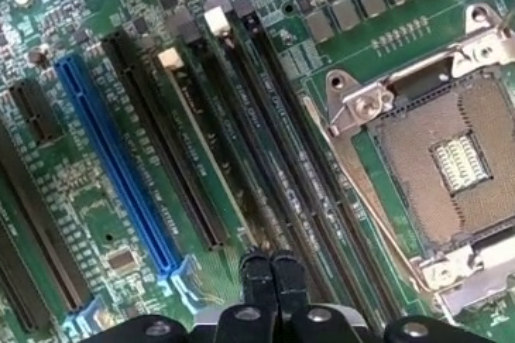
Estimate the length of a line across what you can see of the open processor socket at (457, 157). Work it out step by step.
Actual span ≈ 8.4 cm
Opposite edges: (413, 63), (512, 274)
Apparent span = √((512 − 413)² + (274 − 63)²) = 233 px
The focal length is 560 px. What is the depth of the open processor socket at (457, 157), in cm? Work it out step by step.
Distance = focal length × actual span / apparent span = 560 × 8.4 / 233 = 20.2 cm
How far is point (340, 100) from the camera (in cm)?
20.7
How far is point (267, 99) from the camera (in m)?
0.209
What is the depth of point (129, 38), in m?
0.208
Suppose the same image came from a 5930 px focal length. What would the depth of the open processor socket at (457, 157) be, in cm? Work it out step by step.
Distance = focal length × actual span / apparent span = 5930 × 8.4 / 233 = 213.8 cm
